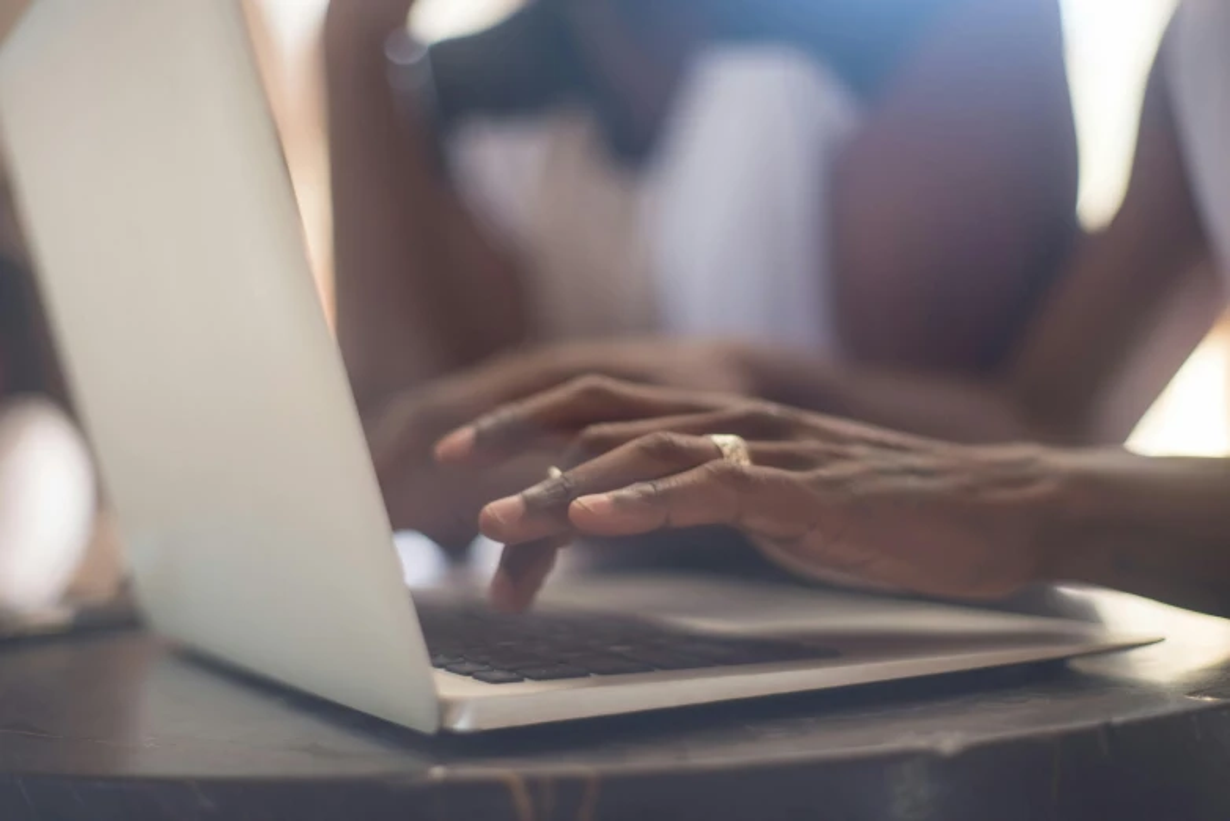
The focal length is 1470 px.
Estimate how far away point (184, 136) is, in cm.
38.7
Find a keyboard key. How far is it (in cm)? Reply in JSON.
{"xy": [552, 672], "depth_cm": 39.3}
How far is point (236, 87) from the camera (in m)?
0.37
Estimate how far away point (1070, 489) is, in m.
0.52
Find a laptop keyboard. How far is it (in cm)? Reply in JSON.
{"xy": [582, 647], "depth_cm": 42.9}
